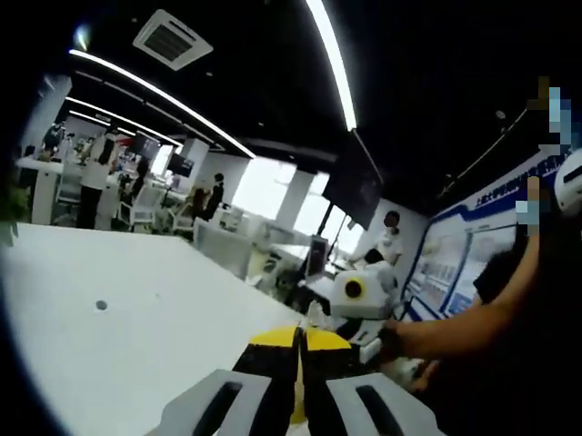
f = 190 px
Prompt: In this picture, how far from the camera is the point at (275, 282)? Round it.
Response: around 227 cm

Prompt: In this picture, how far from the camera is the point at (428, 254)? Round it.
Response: around 310 cm

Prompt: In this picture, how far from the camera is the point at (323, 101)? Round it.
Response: around 230 cm

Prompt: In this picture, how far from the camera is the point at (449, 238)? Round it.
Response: around 243 cm

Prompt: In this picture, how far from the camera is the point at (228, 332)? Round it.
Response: around 50 cm

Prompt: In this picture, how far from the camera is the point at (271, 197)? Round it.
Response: around 507 cm

